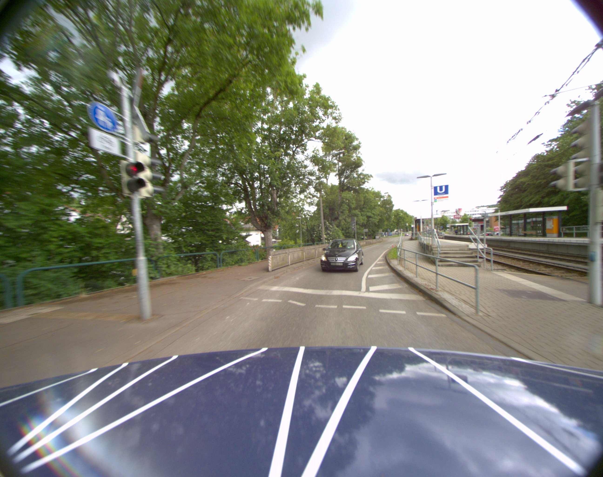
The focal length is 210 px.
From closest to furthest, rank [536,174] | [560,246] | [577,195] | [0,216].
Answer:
[577,195]
[0,216]
[560,246]
[536,174]

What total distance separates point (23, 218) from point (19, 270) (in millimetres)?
1900

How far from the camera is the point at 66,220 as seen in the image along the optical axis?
662 cm

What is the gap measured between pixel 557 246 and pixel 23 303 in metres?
29.6

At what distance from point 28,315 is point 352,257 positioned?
1031 centimetres

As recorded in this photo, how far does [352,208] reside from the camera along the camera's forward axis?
45.1 metres

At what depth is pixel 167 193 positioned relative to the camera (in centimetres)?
753

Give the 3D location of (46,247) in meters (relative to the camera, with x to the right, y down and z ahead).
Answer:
(-7.15, 0.20, 5.90)

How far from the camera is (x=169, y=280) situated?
8.00m

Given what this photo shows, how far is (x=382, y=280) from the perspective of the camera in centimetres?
827

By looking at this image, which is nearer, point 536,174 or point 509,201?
point 536,174

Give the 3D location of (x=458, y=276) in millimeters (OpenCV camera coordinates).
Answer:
(5802, 1323, 7893)

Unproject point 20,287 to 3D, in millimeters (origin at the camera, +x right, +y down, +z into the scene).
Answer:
(-6593, 1076, 4953)

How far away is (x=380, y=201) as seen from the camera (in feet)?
163

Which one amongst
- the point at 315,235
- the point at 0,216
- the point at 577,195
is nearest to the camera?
the point at 577,195

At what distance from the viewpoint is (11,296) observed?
4.89m

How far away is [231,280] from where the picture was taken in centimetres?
838

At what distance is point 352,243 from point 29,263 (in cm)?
1229

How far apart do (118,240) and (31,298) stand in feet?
10.5

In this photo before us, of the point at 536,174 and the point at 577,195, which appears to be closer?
the point at 577,195

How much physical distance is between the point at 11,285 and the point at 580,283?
1547cm

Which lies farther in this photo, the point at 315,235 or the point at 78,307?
the point at 315,235

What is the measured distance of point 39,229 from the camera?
548 centimetres
